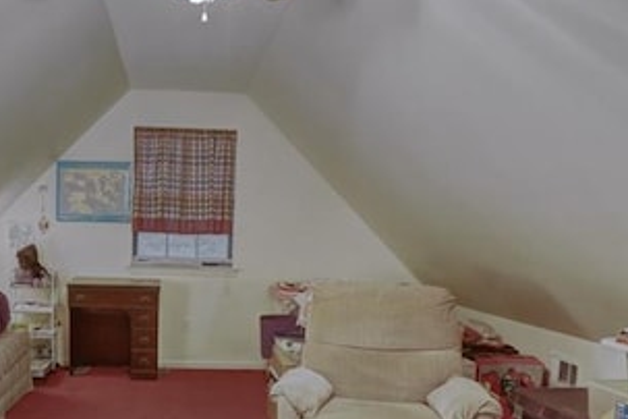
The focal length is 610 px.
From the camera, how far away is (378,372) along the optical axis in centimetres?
319

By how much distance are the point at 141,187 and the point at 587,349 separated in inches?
137

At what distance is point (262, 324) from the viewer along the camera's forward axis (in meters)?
5.14

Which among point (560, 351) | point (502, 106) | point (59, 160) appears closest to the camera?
point (502, 106)

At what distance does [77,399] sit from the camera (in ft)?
13.4

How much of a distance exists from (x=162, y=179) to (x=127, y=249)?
0.69 meters

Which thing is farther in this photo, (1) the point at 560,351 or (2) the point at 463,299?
(2) the point at 463,299

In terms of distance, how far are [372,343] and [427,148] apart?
105 centimetres

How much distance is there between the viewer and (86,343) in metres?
4.95

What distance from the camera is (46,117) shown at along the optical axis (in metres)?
4.00

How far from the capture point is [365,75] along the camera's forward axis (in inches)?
128

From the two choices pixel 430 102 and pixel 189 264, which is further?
pixel 189 264

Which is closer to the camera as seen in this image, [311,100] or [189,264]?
[311,100]

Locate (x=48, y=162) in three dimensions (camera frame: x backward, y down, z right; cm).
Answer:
(-492, -41, -225)

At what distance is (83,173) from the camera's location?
5.09m

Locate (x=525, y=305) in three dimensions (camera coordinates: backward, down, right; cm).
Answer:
(-426, 65, 131)

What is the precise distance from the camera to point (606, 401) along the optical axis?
120 inches

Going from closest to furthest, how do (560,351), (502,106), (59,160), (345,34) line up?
(502,106)
(345,34)
(560,351)
(59,160)

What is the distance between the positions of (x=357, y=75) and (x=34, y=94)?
74.0 inches

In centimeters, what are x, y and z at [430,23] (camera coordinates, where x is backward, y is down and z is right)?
(-257, -69, 41)

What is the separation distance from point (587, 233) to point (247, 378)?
9.89 feet

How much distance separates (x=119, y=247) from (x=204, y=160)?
1.07m

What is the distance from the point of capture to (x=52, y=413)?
372cm
